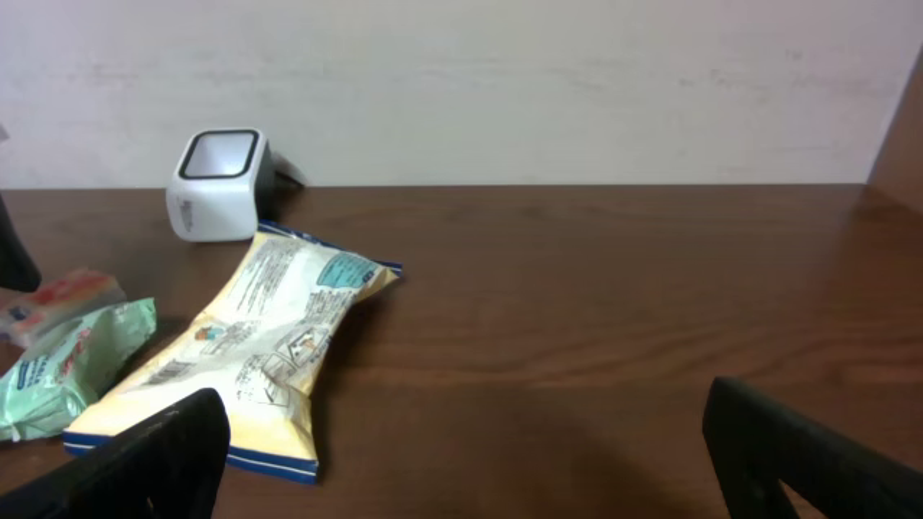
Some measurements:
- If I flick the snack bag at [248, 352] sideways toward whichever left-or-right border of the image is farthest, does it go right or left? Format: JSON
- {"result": "right"}
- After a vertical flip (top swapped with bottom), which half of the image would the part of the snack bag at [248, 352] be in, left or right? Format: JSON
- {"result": "left"}
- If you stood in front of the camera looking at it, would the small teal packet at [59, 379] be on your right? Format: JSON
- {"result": "yes"}
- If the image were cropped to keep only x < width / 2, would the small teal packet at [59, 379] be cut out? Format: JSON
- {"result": "no"}
